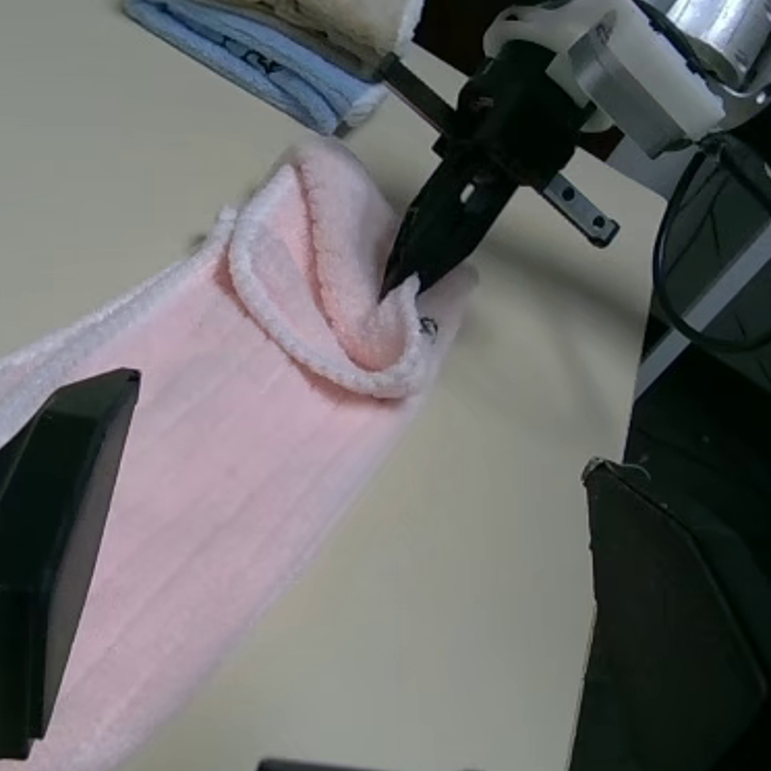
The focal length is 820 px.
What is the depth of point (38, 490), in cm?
8.6
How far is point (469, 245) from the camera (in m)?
0.380
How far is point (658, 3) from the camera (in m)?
0.324
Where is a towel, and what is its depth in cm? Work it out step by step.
Location: (243, 50)
Edges: (235, 81), (265, 24)
Span in pixels = sqrt((265 - 235)**2 + (81 - 24)**2) = 64 px
True span ~ 3.7 cm
Distance from the camera = focal length * true span / span in pixels = 820 * 3.7 / 64 = 47.4 cm
